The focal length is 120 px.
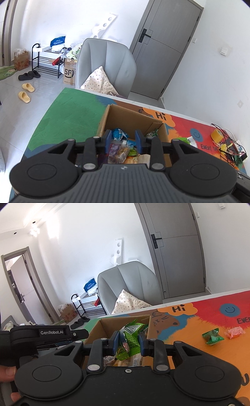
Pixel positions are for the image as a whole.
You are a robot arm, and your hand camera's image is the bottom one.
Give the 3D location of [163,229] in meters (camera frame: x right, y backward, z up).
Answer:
(0.517, -1.419, 1.143)

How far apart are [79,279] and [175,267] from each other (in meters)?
1.74

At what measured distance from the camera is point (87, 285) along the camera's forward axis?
6.385ft

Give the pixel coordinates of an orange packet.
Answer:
(234, 332)

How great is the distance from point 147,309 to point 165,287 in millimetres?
1511

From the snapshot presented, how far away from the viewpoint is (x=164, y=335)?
1.134ft

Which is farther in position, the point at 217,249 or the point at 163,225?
the point at 163,225

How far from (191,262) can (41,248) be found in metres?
3.00

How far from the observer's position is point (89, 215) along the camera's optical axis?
4.705 feet

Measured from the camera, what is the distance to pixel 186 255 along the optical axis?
154.7 cm

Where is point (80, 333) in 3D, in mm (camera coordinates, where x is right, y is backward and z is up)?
(-76, -171, -43)

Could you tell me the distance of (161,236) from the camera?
1480 millimetres

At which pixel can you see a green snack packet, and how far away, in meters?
[130,340], 0.126 meters

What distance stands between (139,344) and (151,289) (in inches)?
32.27

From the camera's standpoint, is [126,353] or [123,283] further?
[123,283]

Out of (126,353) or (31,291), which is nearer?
(126,353)

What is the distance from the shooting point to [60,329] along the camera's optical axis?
125 millimetres

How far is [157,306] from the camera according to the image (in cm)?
50.8

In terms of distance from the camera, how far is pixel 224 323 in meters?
0.28
